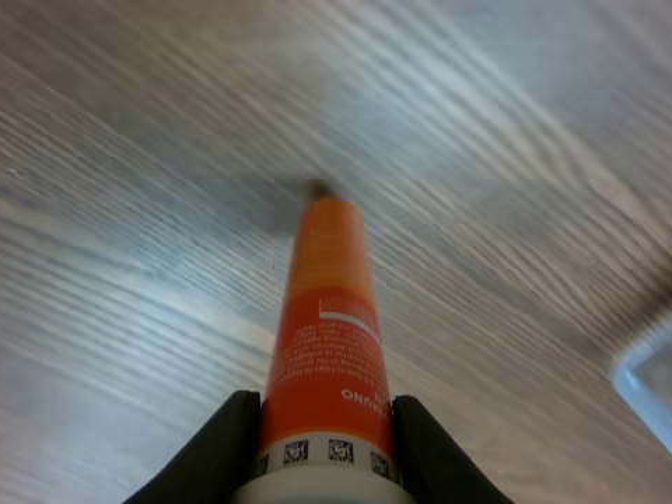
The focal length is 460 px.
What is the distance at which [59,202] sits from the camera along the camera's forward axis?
193mm

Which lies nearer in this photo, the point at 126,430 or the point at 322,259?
the point at 322,259

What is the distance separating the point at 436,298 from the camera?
23.2cm

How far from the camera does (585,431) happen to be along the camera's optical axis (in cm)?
28.4

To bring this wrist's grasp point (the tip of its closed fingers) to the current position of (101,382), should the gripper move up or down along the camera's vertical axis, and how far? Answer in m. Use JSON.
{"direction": "down", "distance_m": 0.035}

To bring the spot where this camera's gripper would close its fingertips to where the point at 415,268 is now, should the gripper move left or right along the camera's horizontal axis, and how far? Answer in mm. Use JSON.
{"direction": "right", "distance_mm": 42}

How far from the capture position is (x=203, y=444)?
6.8 cm

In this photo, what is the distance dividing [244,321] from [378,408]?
153 millimetres

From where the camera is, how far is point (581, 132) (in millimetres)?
202

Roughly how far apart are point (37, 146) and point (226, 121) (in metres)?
0.079

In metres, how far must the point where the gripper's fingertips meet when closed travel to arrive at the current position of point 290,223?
0.123

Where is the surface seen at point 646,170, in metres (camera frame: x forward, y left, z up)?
(0.213, -0.143, 0.038)

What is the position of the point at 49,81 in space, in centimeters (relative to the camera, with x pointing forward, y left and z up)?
(17.3, 11.2, 6.7)

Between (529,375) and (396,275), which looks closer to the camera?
(396,275)

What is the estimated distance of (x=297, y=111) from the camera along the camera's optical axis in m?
0.187

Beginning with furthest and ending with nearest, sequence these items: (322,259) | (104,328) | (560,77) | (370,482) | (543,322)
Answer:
(543,322), (104,328), (560,77), (322,259), (370,482)

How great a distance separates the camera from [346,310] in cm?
10.8

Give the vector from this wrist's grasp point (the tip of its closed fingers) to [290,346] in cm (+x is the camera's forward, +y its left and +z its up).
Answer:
(0.3, 0.6, 1.4)

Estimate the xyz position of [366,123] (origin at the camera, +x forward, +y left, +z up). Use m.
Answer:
(0.192, -0.013, 0.054)

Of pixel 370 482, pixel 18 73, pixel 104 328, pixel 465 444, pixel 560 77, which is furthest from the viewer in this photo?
pixel 465 444

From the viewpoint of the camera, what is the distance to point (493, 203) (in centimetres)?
21.3

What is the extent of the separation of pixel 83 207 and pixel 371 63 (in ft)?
0.451

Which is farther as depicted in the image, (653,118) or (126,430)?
(126,430)

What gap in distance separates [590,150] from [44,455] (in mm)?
328

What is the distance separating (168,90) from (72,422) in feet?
0.619

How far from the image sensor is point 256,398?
92mm

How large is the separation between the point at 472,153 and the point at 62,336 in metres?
0.215
